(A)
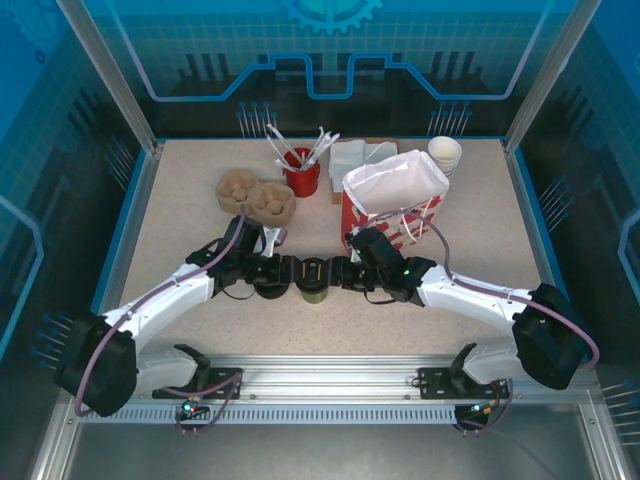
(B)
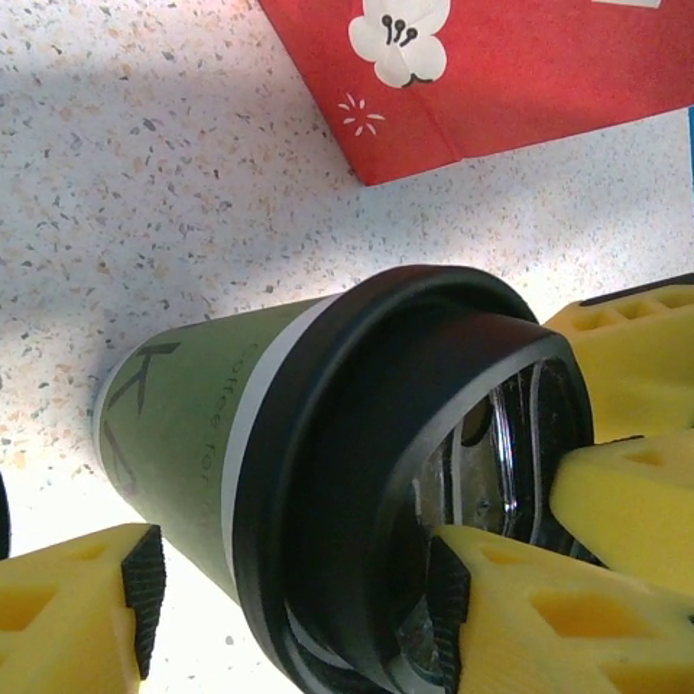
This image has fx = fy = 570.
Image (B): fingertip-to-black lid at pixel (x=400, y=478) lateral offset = Right by 0.015 m
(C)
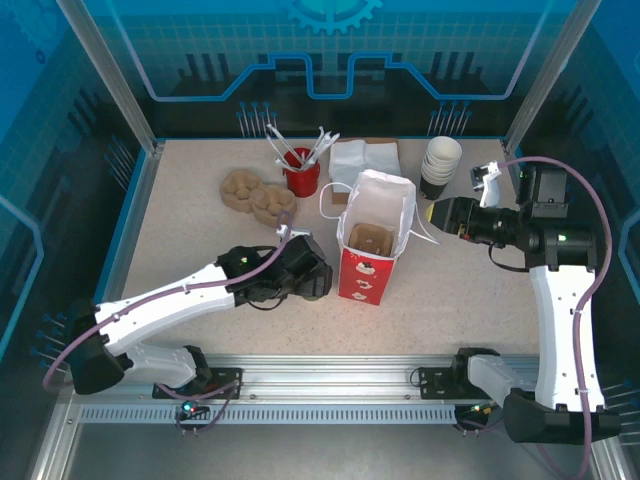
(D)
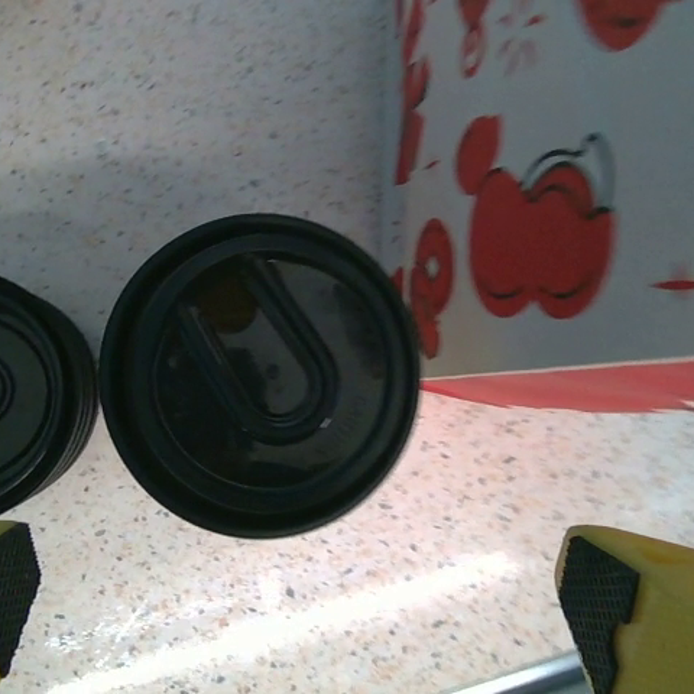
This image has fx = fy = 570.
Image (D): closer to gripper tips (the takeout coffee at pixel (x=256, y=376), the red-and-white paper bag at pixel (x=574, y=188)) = The takeout coffee
